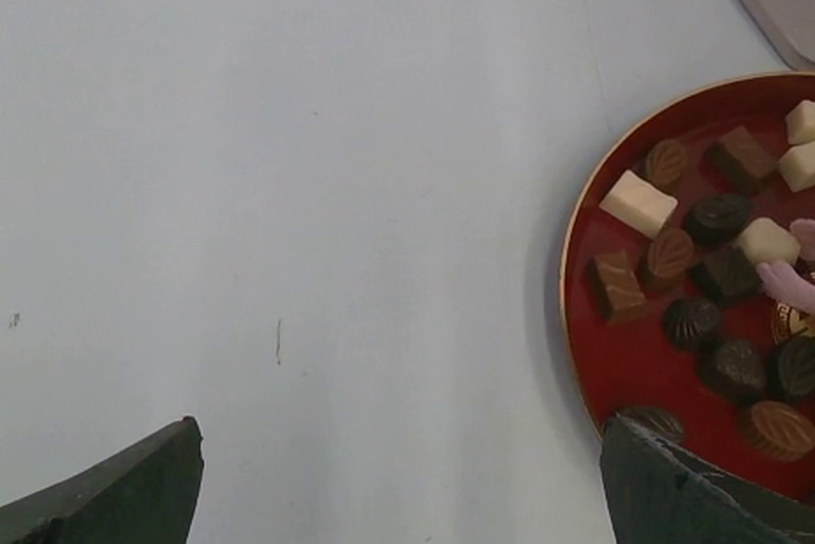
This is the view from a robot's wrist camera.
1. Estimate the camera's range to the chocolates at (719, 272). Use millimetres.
Its depth is about 351 millimetres.
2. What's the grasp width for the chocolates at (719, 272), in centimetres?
roughly 2.8 centimetres
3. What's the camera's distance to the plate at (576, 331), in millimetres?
Looks like 350 millimetres.
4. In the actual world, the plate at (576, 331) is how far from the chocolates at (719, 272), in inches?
Estimated: 3.1 inches.
